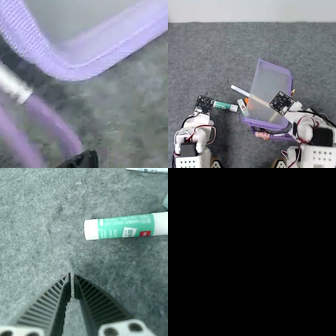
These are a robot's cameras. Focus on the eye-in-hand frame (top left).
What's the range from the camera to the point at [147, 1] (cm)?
19.7 cm
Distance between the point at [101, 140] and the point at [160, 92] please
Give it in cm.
4.4 cm
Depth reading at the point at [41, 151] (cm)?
20.3 cm
